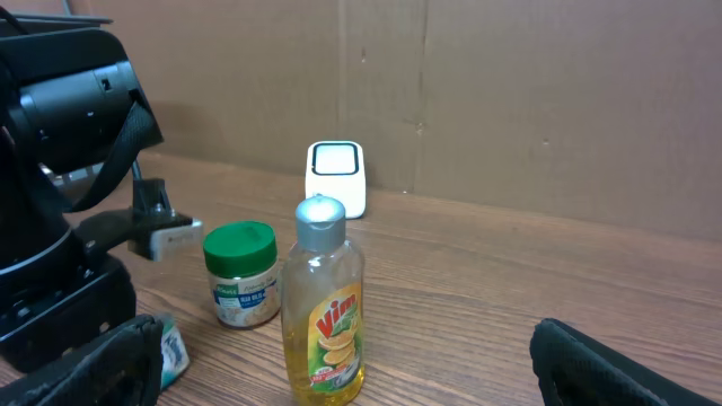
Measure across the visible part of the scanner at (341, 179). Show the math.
Physical size ~ 9.1 cm
Edges: (305, 179), (366, 179)
Size in pixels = 366 - 305 = 61 px
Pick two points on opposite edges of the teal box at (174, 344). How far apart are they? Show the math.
Physical size ~ 4.6 cm
Edges: (174, 321), (174, 380)
Size in pixels = 380 - 321 = 59 px
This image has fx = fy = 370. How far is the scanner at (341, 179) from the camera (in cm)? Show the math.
Distance from the camera = focal length * physical size / size in pixels = 370 * 9.1 / 61 = 55.2 cm
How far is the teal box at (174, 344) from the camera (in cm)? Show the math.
Distance from the camera = focal length * physical size / size in pixels = 370 * 4.6 / 59 = 28.8 cm
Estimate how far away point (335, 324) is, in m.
0.24
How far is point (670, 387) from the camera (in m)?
0.06
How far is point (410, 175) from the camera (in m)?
0.65
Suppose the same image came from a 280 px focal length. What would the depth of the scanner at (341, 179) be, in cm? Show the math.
Distance from the camera = focal length * physical size / size in pixels = 280 * 9.1 / 61 = 41.8 cm
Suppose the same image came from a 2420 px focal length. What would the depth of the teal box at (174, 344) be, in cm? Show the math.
Distance from the camera = focal length * physical size / size in pixels = 2420 * 4.6 / 59 = 188.7 cm
